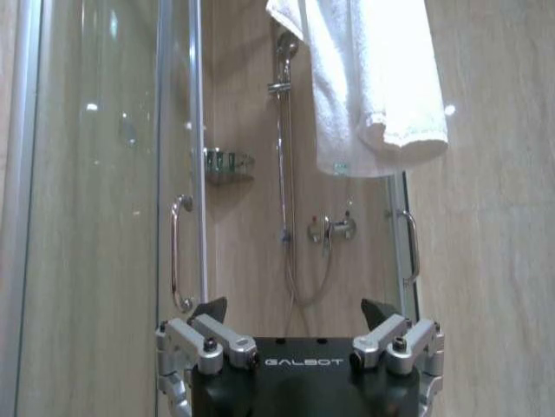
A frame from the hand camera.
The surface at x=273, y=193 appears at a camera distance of 49.4 inches.
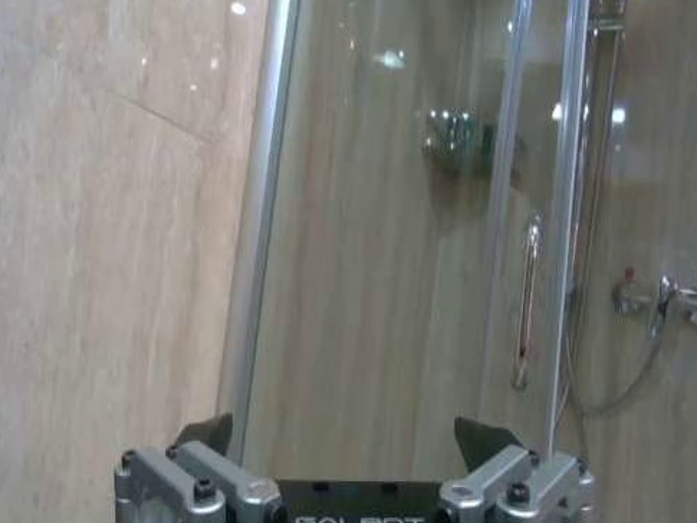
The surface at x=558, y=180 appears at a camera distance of 20.8 inches.
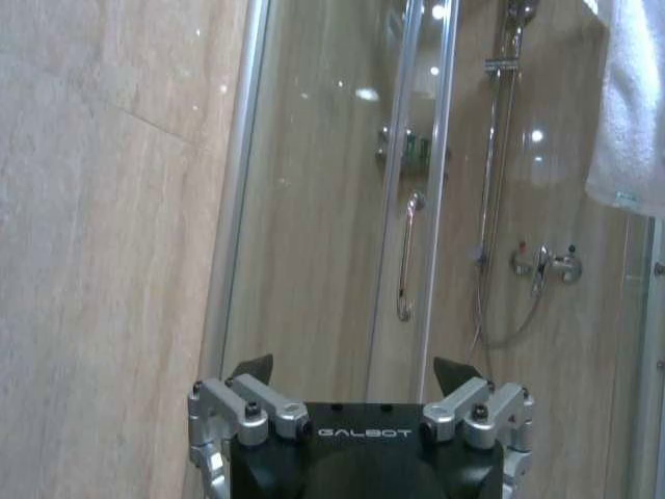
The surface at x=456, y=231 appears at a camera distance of 48.2 inches.
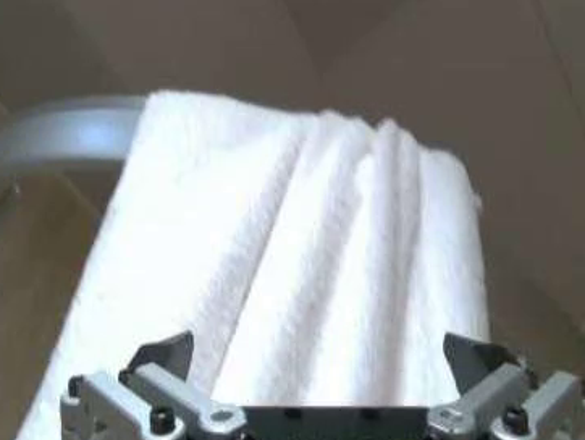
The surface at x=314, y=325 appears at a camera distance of 11.0 inches.
